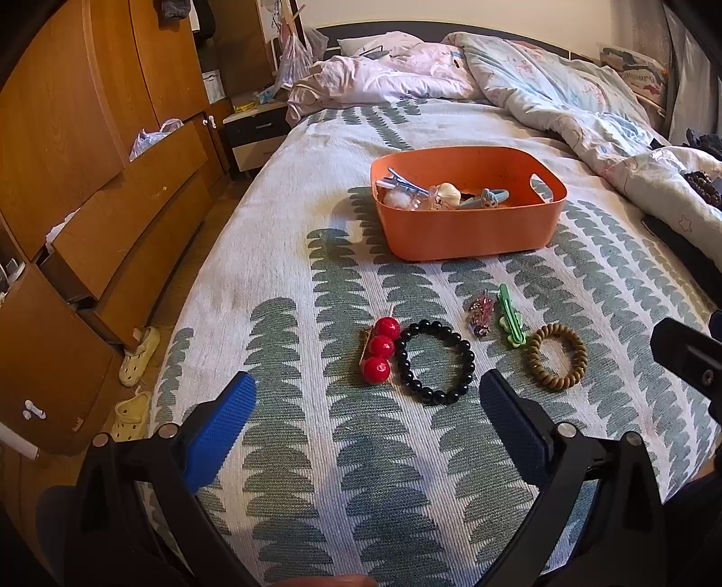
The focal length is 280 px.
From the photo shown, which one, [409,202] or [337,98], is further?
[337,98]

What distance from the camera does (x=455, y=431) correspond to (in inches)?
6.17

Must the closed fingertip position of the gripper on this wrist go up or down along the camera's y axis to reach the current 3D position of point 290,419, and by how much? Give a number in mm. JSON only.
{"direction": "down", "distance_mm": 49}

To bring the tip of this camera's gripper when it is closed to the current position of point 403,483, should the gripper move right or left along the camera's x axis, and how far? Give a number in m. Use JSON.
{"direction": "right", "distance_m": 0.024}

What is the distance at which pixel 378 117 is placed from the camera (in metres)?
0.664

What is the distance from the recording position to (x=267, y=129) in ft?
4.247

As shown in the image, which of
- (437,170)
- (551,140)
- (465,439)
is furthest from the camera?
(551,140)

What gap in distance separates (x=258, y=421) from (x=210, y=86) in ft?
6.250

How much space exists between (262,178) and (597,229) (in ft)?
1.857

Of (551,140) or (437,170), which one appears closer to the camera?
(437,170)

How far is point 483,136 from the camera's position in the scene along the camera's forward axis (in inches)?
19.84

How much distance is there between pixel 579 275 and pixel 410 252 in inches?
7.04

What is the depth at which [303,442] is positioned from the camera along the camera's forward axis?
6.20 inches

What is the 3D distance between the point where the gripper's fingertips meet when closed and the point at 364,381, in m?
0.066

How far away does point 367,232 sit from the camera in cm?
31.0

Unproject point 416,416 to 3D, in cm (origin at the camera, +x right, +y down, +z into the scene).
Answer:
(3.6, 8.0, 16.9)

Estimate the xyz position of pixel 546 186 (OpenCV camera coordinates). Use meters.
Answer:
(0.270, -0.158, 0.323)

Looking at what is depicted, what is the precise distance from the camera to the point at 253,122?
1.260 meters

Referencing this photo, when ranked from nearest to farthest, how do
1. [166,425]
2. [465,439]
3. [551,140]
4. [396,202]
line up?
[166,425] < [465,439] < [396,202] < [551,140]

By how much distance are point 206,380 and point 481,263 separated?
0.917ft

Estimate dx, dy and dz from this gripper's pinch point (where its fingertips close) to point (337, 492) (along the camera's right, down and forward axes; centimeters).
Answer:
(-1.4, 8.0, 0.0)

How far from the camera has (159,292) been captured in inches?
32.00

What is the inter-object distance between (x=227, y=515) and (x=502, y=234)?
31.2 centimetres

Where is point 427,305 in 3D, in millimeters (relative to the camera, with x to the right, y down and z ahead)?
(56, 9, 237)

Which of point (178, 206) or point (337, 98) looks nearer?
point (337, 98)

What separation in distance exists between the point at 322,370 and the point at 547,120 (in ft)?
2.477

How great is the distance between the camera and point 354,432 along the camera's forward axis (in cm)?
16.1
